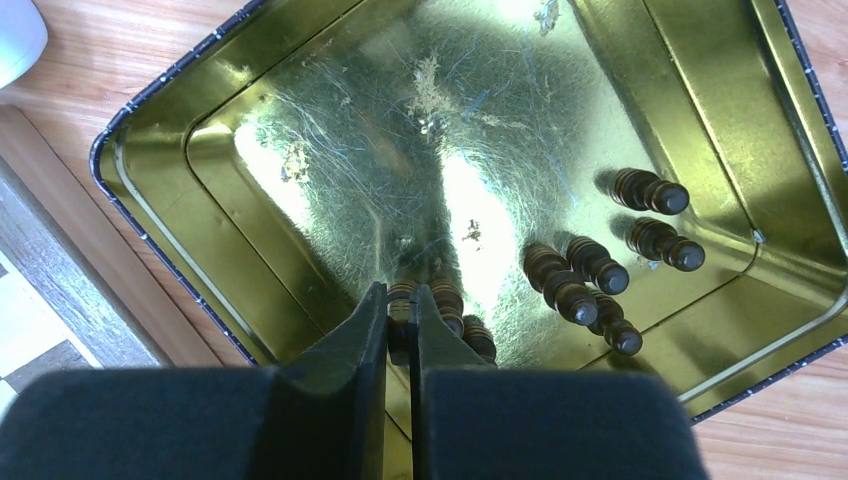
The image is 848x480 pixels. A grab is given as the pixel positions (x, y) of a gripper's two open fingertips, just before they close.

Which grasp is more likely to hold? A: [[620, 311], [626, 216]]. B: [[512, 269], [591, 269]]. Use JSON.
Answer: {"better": "B", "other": "misses"}

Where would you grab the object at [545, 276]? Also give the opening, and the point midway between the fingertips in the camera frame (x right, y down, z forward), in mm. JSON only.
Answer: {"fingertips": [[548, 229], [550, 319]], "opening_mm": 36, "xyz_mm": [48, 14, 161]}

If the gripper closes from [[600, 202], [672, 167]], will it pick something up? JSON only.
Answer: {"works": true}

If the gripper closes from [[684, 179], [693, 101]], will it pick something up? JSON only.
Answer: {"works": false, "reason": "slips"}

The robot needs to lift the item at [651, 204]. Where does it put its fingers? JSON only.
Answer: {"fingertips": [[618, 235], [657, 140]]}

